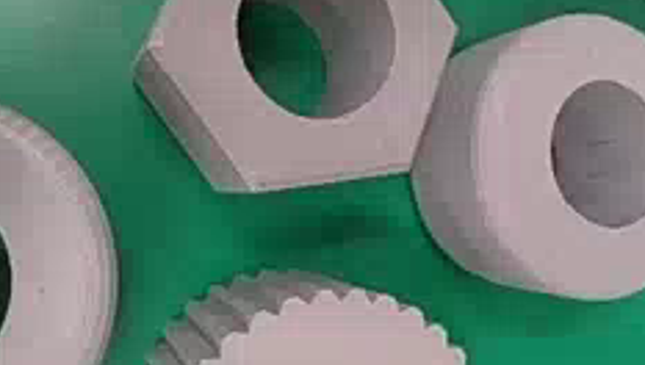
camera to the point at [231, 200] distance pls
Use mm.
About 214 mm
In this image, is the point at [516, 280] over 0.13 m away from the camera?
Yes
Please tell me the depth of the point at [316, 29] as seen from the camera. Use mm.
About 223 mm
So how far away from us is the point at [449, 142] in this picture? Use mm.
About 211 mm
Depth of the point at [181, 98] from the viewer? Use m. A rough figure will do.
About 0.16 m
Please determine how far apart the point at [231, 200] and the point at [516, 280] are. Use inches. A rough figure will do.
About 4 in
